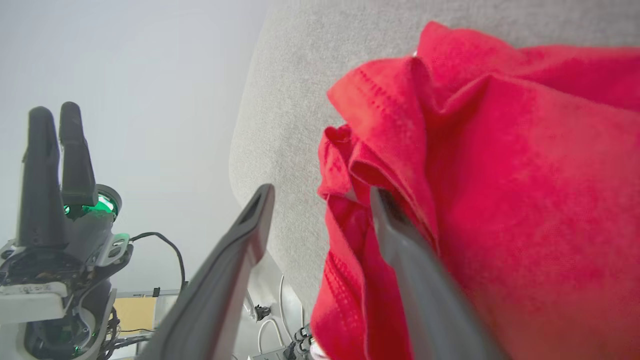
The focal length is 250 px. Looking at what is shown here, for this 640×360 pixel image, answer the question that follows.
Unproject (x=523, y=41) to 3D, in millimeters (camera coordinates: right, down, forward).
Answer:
(89, -59, 101)

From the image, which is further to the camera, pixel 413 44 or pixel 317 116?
pixel 317 116

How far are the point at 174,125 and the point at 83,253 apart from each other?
1.894ft

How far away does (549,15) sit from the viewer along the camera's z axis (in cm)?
9.5

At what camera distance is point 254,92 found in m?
0.373

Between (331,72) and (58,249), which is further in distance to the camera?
(331,72)

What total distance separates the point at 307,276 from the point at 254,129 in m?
0.224

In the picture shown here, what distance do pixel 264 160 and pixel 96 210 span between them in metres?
0.170

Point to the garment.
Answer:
[500,175]

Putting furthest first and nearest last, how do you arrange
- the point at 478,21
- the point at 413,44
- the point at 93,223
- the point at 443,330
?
the point at 93,223
the point at 413,44
the point at 478,21
the point at 443,330

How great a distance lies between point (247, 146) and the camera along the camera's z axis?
368 mm

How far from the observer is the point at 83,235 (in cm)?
17.3

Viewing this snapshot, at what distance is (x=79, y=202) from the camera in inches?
7.72

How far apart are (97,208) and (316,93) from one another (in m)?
0.223

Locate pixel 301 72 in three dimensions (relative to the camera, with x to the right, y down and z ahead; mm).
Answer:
(-18, -112, 259)

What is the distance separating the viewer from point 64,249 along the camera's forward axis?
153 millimetres

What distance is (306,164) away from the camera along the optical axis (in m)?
0.227

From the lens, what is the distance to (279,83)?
0.301 m
